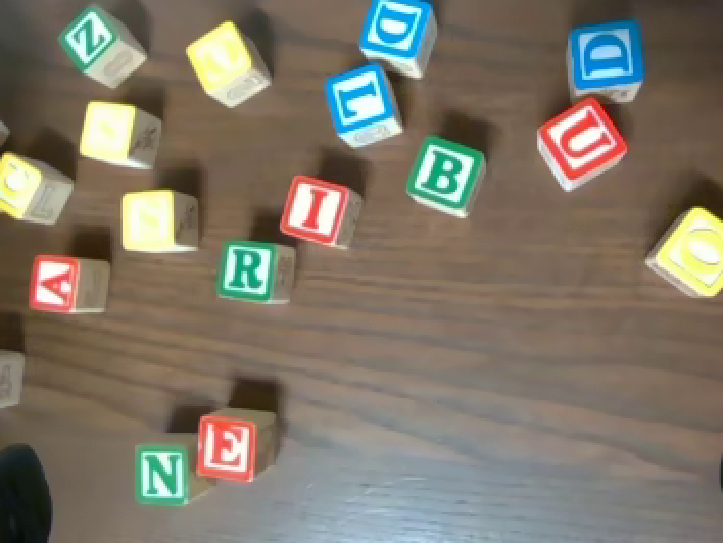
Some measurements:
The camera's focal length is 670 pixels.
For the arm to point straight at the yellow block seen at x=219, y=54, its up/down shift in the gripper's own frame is 1.6 centimeters up.
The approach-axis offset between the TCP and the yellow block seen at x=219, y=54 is 28.8 centimeters.
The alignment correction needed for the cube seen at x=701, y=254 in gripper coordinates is 14.6 centimeters to the right and 5.3 centimeters down.
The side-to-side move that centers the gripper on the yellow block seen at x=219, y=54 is 7.9 centimeters to the left.
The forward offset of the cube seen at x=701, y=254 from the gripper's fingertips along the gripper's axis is 18.9 centimeters.
